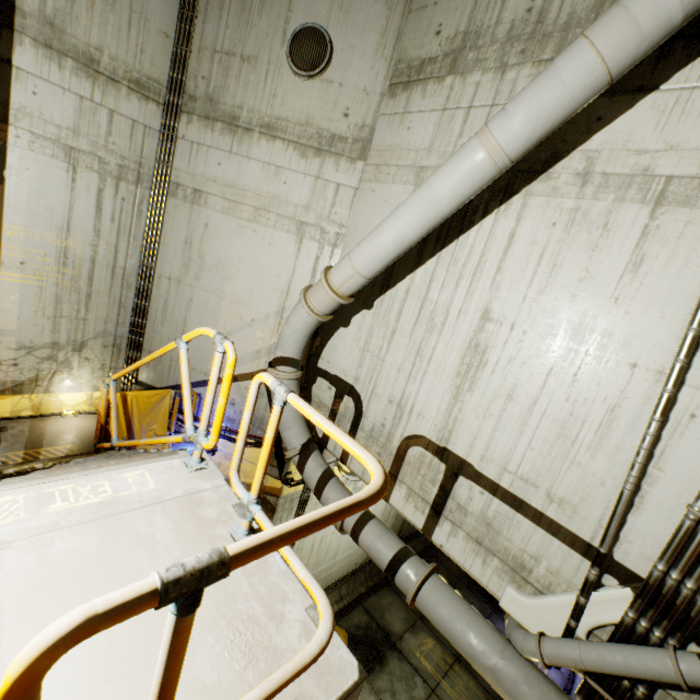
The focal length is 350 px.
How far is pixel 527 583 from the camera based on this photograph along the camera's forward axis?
4.27 metres

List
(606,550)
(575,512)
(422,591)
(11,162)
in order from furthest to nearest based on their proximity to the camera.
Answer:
1. (11,162)
2. (422,591)
3. (575,512)
4. (606,550)

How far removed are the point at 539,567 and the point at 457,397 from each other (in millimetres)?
2200

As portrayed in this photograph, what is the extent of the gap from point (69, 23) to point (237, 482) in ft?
24.9

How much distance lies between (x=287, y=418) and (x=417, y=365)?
245 cm

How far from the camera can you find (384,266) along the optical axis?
465 cm

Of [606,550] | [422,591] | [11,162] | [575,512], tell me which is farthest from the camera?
[11,162]

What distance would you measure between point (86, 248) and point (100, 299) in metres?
1.00

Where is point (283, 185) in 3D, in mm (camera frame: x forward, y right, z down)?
(6598, -1247, -3103)

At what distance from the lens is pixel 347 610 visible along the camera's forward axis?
1155cm

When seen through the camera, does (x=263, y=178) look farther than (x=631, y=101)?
Yes

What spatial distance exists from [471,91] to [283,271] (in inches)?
165

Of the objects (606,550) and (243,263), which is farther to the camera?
(243,263)

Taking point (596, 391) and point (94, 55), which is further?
point (94, 55)

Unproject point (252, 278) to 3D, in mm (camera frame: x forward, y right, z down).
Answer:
(7043, -1970, -1442)

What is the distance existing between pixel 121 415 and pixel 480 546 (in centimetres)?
629

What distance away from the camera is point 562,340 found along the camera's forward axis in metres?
4.09

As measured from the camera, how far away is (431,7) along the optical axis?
215 inches

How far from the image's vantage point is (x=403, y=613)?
12.1 m

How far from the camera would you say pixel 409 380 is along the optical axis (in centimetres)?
551

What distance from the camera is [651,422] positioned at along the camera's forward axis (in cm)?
344

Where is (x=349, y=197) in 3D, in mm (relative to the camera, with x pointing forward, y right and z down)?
(6434, -10, -2805)

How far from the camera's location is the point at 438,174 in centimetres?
385
